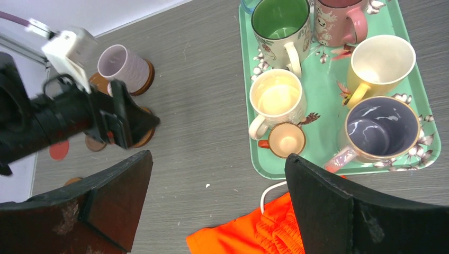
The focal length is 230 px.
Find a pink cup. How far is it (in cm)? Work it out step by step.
Pixel: (340, 18)
Endpoints: (314, 23), (367, 23)
Apparent span = 367 - 314 = 53 px
Physical span ≈ 9.3 cm
Distance from the camera = focal length × physical span / apparent span = 230 × 9.3 / 53 = 40.4 cm
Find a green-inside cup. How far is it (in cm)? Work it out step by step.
Pixel: (279, 17)
Endpoints: (251, 19), (307, 19)
Apparent span = 307 - 251 = 56 px
Physical span ≈ 10.7 cm
Distance from the camera = focal length × physical span / apparent span = 230 × 10.7 / 56 = 43.9 cm
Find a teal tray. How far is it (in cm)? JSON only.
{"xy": [324, 69], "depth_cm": 46.2}
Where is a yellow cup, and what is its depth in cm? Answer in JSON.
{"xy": [384, 55], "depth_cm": 36.3}
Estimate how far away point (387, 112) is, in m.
0.335
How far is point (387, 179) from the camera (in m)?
0.385
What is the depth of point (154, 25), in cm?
67.2
